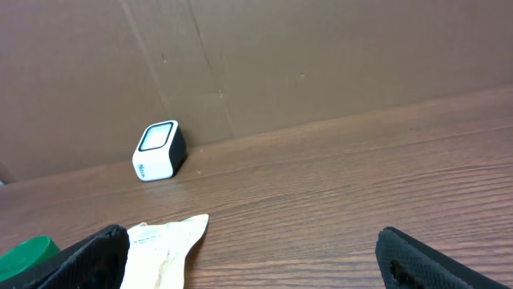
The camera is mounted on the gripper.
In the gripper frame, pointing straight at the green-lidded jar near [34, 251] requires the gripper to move down.
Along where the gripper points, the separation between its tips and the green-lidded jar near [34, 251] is 145mm.
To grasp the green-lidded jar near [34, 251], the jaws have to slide left.
